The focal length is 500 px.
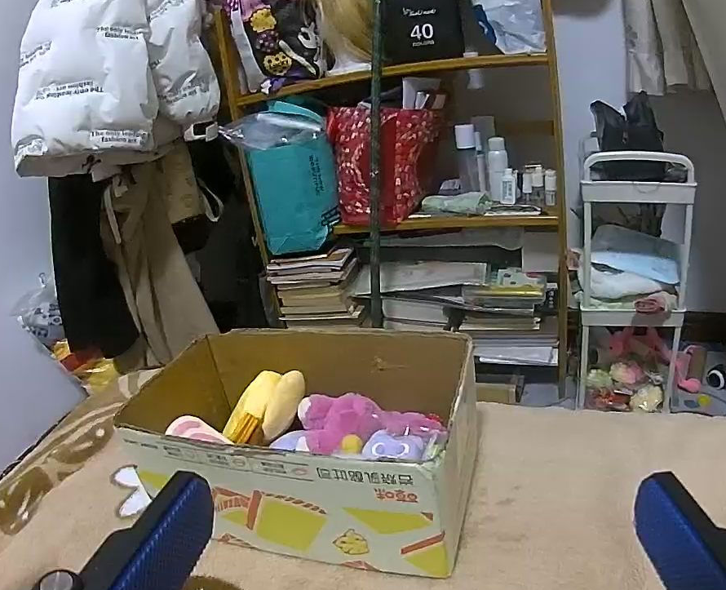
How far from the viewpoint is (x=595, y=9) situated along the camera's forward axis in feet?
3.133

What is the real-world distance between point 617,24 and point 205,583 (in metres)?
1.272

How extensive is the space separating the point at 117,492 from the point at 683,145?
1282 millimetres

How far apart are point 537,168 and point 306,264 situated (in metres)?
0.553

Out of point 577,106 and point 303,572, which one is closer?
point 303,572

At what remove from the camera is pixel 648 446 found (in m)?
0.366

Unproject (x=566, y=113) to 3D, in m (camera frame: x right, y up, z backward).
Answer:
(0.471, 0.443, -1.075)

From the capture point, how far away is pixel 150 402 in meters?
0.376

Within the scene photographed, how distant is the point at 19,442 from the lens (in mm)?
1116

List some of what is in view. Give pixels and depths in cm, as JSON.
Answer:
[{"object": "cardboard box", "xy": [329, 515], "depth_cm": 29.4}, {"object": "yellow plush", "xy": [263, 402], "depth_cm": 38.7}, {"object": "pink plush", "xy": [344, 414], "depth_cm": 36.8}, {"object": "small white cart", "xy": [634, 263], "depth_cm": 82.6}, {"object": "beige patterned blanket", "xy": [590, 524], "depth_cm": 30.9}]

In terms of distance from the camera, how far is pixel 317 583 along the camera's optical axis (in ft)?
1.009

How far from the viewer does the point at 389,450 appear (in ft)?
1.049

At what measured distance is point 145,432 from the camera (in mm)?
316

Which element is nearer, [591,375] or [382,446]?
[382,446]

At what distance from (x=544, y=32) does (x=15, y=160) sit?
99.7 centimetres

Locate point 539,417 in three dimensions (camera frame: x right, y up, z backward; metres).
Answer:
(0.162, -0.113, -0.435)

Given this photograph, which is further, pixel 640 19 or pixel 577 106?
pixel 577 106

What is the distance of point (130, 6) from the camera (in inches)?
31.61
